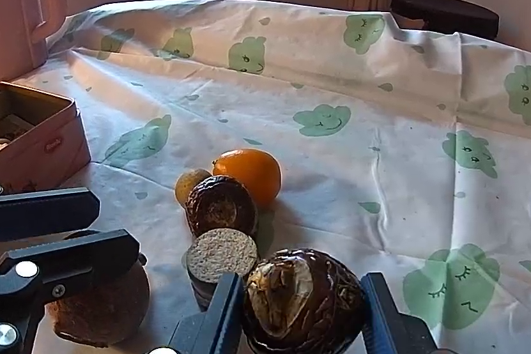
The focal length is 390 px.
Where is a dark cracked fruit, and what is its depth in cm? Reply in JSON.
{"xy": [302, 314], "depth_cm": 9.7}
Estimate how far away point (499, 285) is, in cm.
18.3
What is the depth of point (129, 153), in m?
0.273
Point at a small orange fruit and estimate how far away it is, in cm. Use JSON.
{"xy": [249, 166], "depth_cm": 21.9}
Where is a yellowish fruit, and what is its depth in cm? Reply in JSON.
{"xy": [192, 175], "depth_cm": 22.0}
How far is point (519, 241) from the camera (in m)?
0.210
